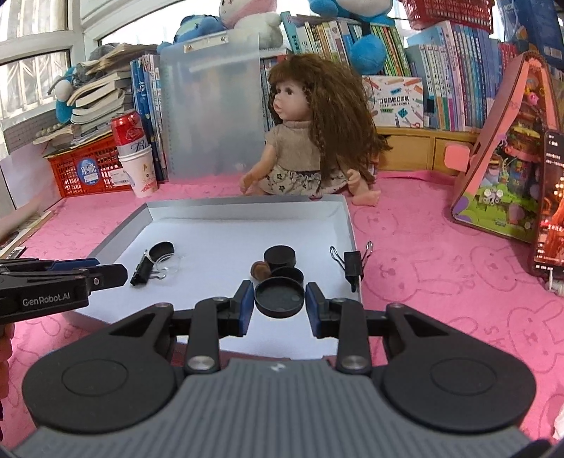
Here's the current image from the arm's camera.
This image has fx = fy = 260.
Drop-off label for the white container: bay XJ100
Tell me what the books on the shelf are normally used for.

They are normally used for reading.

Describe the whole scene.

A white, shallow container holding several small dark objects sits on a table with a pink patterned cover. Behind it are a long-haired doll, a red can, a paper cup and rows of books, with plush toys on top. Black gripper parts are visible in the foreground.

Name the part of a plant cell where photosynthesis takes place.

The chloroplast.

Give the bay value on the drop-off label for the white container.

The bay value is XJ100.

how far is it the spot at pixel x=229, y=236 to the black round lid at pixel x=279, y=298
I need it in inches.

~7.6 inches.

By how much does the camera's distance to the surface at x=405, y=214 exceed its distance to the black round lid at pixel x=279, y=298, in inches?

~7.6 inches.

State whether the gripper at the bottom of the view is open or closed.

It looks open.

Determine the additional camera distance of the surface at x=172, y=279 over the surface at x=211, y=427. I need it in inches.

~9.2 inches.

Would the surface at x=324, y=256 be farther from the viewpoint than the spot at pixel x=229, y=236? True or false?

False.

